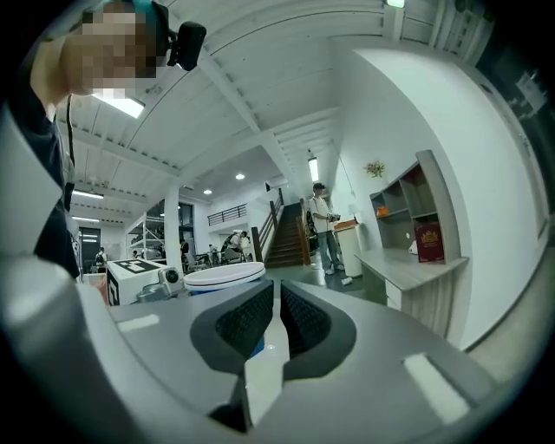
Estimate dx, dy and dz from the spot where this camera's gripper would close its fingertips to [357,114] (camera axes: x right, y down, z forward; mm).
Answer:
(907, -1237, 1010)

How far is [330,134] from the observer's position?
235.4 cm

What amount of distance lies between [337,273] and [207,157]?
3200 millimetres

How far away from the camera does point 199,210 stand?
4.227 m

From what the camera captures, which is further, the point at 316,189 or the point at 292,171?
the point at 292,171

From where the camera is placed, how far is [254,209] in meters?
4.049

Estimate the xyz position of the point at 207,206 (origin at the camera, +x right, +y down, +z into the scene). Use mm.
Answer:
(-2554, -425, 4419)

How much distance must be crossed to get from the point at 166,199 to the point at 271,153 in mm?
2583

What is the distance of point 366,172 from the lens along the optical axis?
1117mm

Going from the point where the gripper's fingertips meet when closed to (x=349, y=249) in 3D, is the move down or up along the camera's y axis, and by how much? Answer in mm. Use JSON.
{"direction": "down", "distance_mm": 416}

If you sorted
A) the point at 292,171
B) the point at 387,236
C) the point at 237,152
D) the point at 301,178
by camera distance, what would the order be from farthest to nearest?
the point at 301,178 > the point at 292,171 > the point at 237,152 > the point at 387,236

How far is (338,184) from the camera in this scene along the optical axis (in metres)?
3.112

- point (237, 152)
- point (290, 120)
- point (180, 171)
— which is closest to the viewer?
point (290, 120)

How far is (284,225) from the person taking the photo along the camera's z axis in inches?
160.02

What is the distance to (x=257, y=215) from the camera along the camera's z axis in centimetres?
404.5

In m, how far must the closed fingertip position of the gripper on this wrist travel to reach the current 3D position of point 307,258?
3.464

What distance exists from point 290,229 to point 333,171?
209.8 cm

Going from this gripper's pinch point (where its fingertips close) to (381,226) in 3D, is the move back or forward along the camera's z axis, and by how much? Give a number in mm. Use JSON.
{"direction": "forward", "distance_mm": 1129}

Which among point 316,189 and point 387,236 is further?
point 316,189

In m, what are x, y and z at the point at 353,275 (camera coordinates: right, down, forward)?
(1.131, 0.856, 1.729)

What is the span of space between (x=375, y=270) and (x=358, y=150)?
1.521 metres

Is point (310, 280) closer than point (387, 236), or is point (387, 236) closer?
point (387, 236)

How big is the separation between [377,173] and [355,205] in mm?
1199

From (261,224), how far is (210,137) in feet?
8.879

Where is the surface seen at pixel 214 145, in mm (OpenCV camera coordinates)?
(-1189, -1374, 2135)

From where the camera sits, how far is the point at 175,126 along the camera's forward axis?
147.8 centimetres

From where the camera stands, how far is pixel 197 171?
229.1cm
